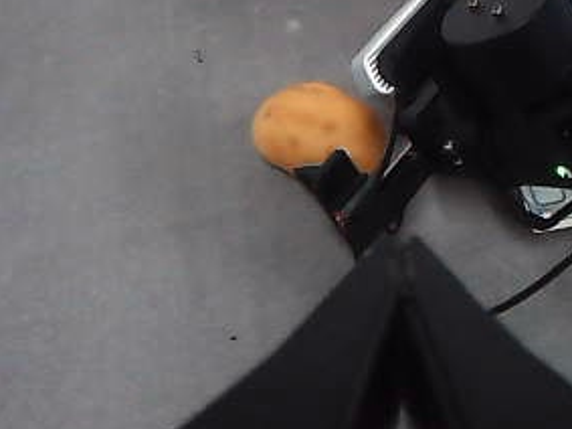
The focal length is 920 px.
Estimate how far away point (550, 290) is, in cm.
55.7
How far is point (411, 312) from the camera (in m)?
0.106
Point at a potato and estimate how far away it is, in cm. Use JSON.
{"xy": [310, 120], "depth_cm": 59.5}
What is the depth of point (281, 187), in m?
0.620
